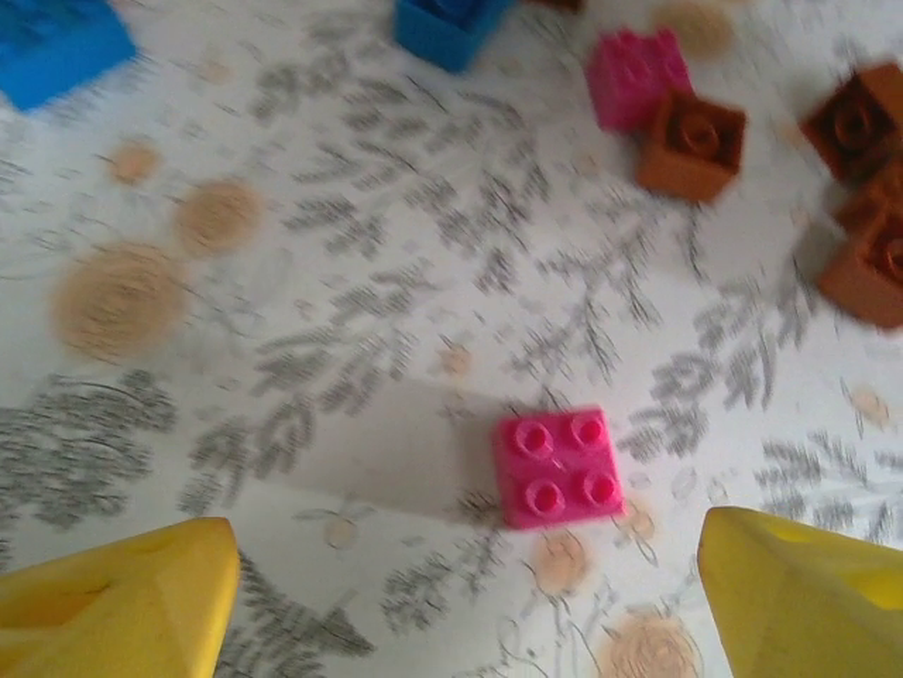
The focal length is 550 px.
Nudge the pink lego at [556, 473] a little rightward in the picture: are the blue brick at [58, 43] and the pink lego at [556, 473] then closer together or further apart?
further apart

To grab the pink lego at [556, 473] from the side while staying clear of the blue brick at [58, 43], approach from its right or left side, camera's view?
right

